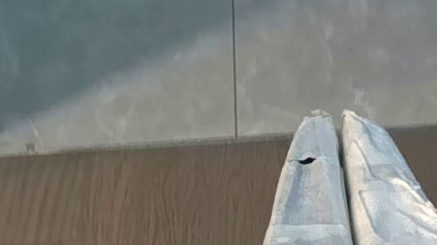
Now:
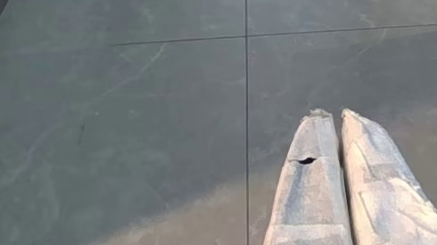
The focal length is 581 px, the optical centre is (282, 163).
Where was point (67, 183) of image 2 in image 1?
[24, 31]
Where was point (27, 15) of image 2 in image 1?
out of view
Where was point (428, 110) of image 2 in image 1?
out of view
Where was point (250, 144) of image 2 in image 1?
out of view
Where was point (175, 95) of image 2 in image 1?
out of view
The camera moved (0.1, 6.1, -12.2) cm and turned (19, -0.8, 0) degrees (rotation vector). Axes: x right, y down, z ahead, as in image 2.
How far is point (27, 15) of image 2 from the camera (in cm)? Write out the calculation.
In image 1: out of view, so can't triangulate
Depth by eye ≈ 140.3 cm
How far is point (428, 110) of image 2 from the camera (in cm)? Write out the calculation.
In image 1: out of view, so can't triangulate
Depth by eye ≈ 111.4 cm
